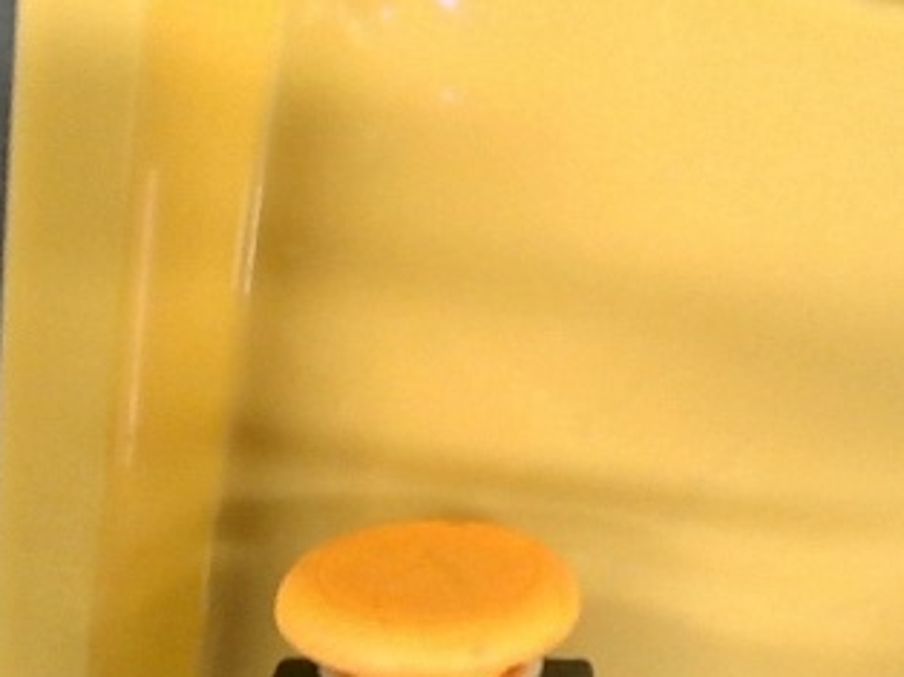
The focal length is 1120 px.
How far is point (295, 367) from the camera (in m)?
0.166
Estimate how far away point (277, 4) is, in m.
0.145
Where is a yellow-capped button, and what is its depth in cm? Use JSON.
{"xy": [427, 615], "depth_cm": 14.3}
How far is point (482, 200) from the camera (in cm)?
15.9
